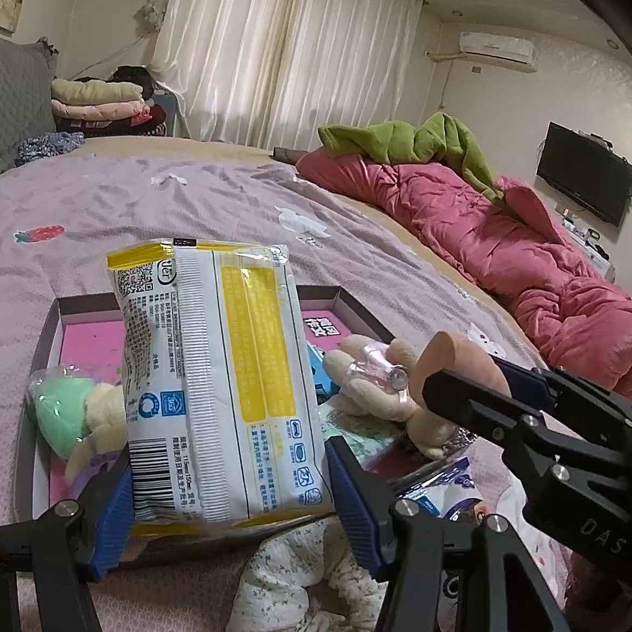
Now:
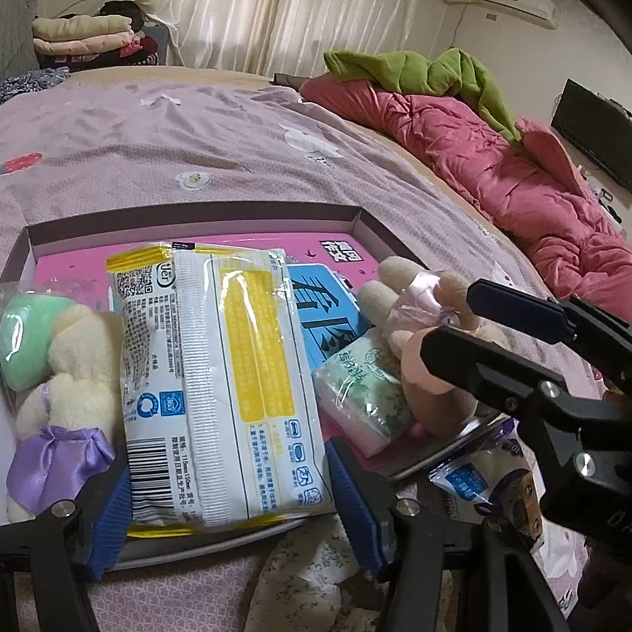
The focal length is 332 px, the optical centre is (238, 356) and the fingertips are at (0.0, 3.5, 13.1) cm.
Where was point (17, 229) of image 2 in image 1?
[46, 297]
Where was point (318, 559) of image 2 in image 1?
[287, 565]
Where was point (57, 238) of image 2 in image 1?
[81, 310]
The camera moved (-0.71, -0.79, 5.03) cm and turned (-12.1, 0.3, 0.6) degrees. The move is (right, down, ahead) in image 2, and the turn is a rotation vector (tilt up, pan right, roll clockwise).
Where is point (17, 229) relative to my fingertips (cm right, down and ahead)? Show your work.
Match in image 1: (46, 297)
Lens distortion: too large to triangulate
Depth: about 23.0 cm
Right of the camera: about -19.6 cm
Down from the camera: about -11.3 cm
Offset = (right, down, depth) - fingertips = (-19.6, -11.3, 23.0) - (0.0, 3.5, 13.1) = (-19.6, -14.8, 9.9) cm
Between the fingers? no
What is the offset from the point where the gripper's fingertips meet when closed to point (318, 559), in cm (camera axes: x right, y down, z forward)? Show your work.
Match in image 1: (287, 565)
Lens distortion: large, but it mostly cancels out here
Corrected for the turn = (287, 565) rotated by (12.1, -0.3, -0.6) degrees = (282, 477)
Shift in y = 477 - 559 = -82 px
Pixels from centre = 477 - 356 = 121 px
Depth = (focal length * move down - pixels from centre * move ahead) / shift = (332 * (-0.79) - 121 * 5.03) / (-82) = (-262.28 - 608.63) / (-82) = -870.91 / (-82) = 10.6 cm
Right of the camera: about 3.0 cm
Down from the camera: about 7.7 cm
Offset = (right, down, depth) - fingertips = (3.0, 7.7, 10.6) - (0.0, 3.5, 13.1) = (3.0, 4.2, -2.5) cm
Between the fingers? no
